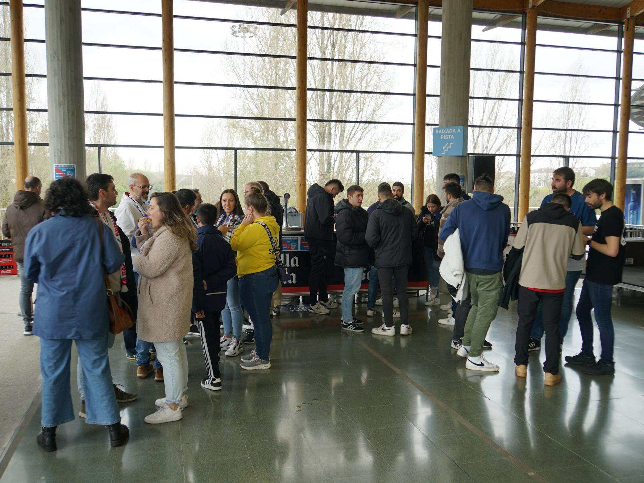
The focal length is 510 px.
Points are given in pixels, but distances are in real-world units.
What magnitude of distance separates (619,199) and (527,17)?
589 centimetres

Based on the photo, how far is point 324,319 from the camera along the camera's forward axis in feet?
21.1

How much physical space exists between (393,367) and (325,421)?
1295 millimetres

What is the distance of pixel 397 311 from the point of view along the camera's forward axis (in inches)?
270

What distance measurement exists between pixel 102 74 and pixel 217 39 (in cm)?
273

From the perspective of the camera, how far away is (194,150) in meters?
11.9

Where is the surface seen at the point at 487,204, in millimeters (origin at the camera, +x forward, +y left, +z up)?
(4593, -1479, 330)

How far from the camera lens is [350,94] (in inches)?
506

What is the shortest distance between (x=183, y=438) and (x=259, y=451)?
53cm

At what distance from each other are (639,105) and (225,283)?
15417 millimetres

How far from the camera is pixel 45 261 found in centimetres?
290

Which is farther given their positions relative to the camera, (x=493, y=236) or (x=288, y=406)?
(x=493, y=236)

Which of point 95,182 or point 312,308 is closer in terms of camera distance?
point 95,182

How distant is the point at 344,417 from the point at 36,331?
6.85ft

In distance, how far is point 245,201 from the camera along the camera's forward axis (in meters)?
4.48

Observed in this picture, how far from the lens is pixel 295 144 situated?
41.0ft

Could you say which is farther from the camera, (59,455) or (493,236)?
(493,236)

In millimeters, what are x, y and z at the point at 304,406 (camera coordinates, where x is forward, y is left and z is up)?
(3846, 131, -1235)

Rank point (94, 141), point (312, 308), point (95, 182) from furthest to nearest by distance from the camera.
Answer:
point (94, 141) > point (312, 308) > point (95, 182)

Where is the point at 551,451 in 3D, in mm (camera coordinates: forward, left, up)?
(3217, -1432, -1311)

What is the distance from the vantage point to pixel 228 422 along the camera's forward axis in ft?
11.7

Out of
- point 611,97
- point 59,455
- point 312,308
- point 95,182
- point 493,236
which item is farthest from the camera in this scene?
point 611,97

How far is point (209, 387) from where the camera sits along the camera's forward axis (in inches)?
161
